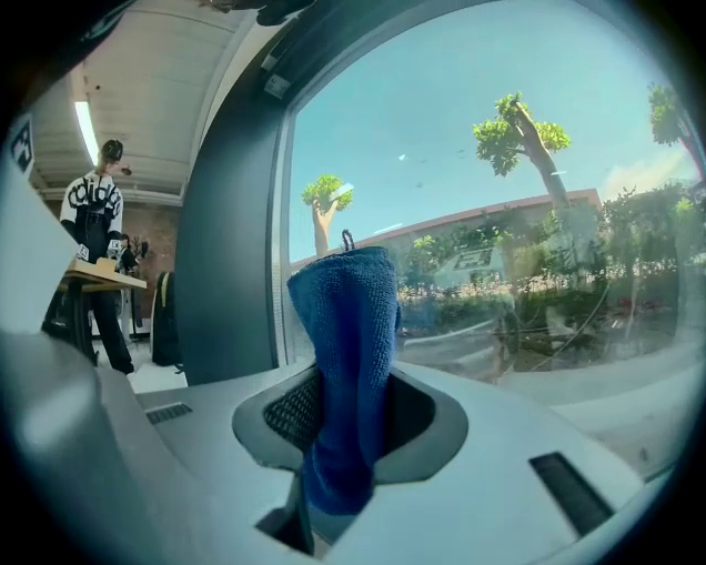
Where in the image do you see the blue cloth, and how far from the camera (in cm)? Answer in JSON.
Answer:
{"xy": [348, 364], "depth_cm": 8.1}

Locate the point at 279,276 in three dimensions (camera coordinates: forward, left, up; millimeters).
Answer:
(211, 98, 7)

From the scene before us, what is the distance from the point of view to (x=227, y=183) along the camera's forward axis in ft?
0.534

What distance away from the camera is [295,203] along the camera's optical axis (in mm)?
229

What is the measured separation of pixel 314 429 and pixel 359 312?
0.075 meters

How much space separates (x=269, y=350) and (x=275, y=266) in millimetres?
110

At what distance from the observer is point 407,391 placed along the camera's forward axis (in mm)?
68

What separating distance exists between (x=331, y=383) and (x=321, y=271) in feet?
0.198

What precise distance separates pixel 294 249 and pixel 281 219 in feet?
0.154

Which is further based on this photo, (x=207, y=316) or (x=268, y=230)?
(x=268, y=230)

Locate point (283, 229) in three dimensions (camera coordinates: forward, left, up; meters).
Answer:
(0.217, 0.097, 0.074)

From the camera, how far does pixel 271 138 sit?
20.3 centimetres

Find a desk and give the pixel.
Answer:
(112, 276)

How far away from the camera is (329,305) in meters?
0.086

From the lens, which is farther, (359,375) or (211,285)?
(211,285)

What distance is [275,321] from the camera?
0.674 ft

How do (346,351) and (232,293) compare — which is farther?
(232,293)

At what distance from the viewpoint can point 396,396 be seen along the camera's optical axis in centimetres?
7.3

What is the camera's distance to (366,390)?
0.250ft
